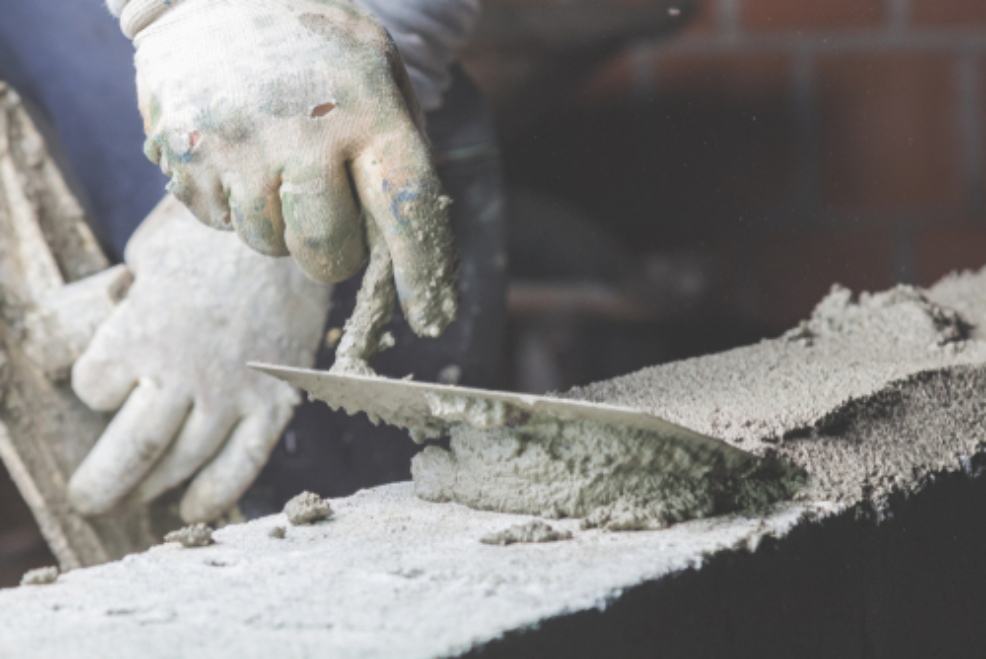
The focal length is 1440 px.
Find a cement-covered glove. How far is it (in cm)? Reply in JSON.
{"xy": [192, 367], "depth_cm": 74.9}
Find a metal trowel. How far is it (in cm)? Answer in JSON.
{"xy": [480, 411], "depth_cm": 50.6}
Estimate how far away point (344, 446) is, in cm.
85.2
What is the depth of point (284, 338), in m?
0.771
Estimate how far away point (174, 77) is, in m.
0.556
